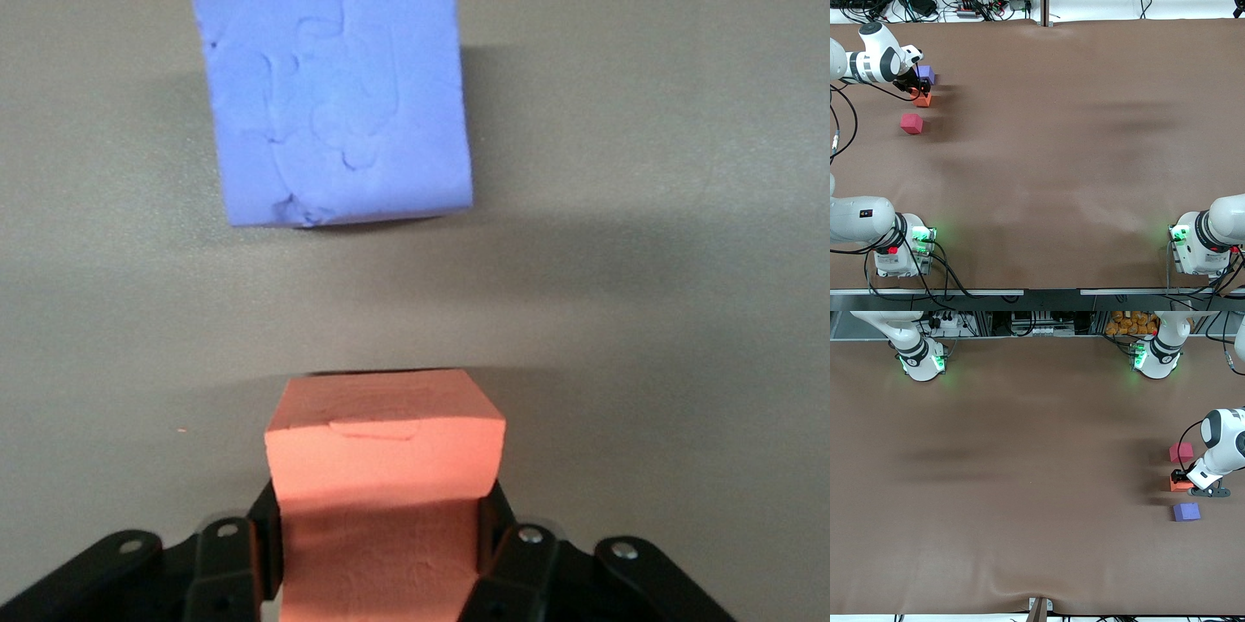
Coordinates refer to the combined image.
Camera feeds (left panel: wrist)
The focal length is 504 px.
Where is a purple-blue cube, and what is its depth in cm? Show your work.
Pixel: (336, 112)
Edges: (213, 117), (462, 95)
Size in the image = √((462 - 213)² + (117 - 95)²) = 250 px
Physical size ≈ 5.9 cm
Distance = focal length × physical size / size in the image = 504 × 5.9 / 250 = 11.9 cm
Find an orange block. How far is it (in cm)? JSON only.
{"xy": [383, 440], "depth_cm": 13.1}
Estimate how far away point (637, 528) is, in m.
0.202
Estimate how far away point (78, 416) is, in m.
0.192
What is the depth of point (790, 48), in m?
0.172
